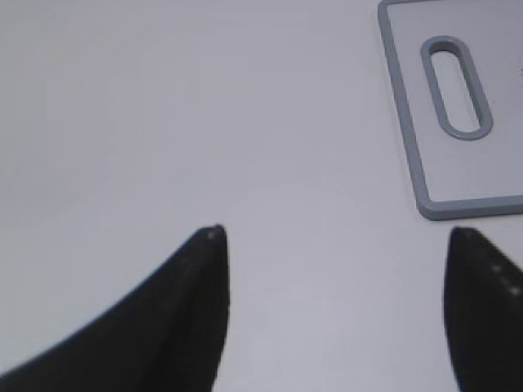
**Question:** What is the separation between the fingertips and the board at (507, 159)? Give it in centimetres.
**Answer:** Approx. 30.8 cm

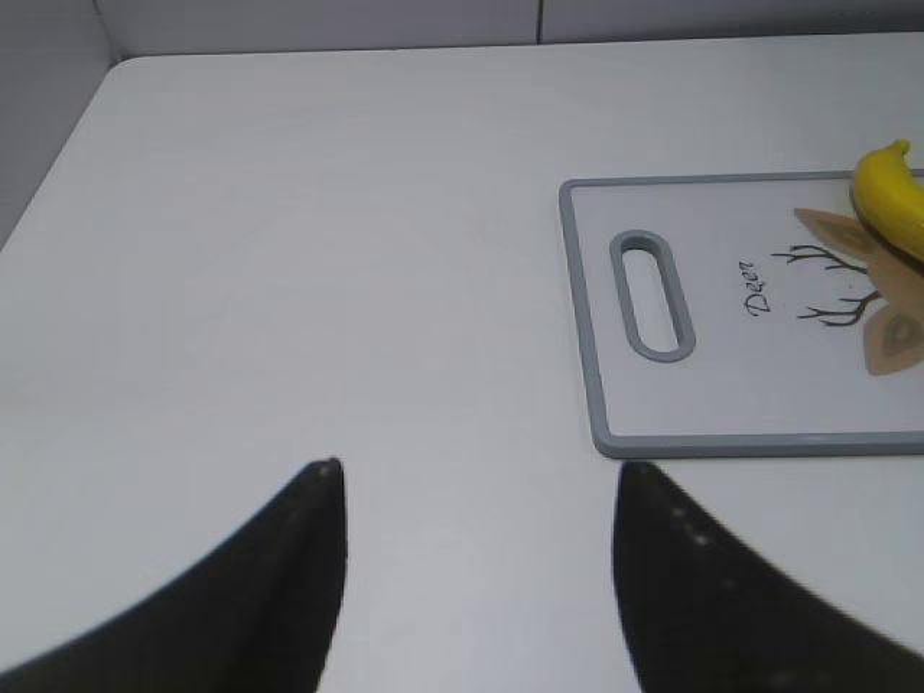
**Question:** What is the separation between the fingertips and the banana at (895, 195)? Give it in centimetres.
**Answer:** Approx. 44.5 cm

